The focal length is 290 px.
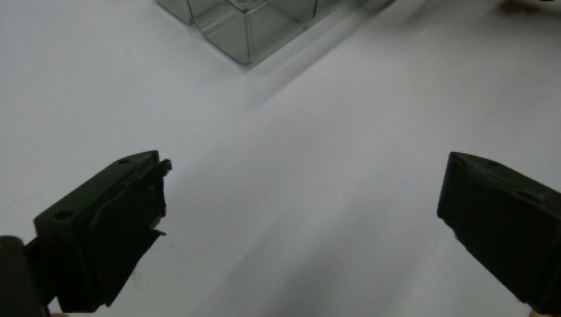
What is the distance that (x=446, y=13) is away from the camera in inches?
8.92

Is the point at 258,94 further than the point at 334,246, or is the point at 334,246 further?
the point at 258,94

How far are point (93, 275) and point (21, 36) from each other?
0.772ft

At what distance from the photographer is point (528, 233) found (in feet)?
0.21

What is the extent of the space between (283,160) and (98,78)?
13.7cm

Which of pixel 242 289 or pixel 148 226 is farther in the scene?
pixel 242 289

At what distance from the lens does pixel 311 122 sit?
0.18 meters

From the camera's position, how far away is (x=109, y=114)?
0.577 feet

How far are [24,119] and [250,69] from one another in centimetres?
14.2

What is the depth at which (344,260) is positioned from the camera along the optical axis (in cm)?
13.8

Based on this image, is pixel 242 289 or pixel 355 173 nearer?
pixel 242 289

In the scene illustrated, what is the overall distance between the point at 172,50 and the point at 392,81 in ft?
0.50

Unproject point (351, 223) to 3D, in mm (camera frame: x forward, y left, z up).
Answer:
(147, -36, -33)

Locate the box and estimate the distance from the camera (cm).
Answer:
[245, 31], 16.4 cm

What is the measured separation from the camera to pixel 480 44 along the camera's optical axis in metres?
0.21

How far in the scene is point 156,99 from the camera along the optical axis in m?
0.18

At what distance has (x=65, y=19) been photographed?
217mm

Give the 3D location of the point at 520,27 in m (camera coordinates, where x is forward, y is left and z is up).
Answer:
(0.221, -0.185, 0.102)
